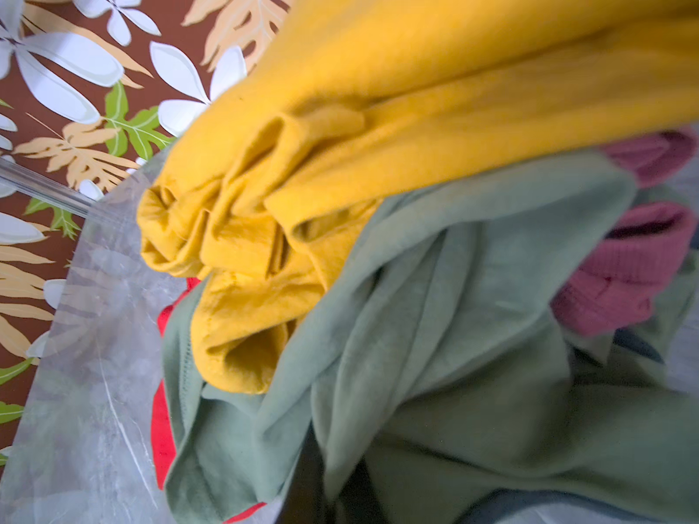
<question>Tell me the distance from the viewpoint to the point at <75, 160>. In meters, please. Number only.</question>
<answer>0.592</answer>
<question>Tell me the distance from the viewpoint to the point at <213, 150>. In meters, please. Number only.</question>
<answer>0.119</answer>
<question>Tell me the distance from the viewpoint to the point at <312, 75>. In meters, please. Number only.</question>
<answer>0.091</answer>
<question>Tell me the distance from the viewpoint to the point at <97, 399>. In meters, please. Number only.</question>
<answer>0.377</answer>
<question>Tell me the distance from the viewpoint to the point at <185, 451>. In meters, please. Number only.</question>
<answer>0.171</answer>
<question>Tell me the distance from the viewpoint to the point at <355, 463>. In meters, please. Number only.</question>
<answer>0.070</answer>
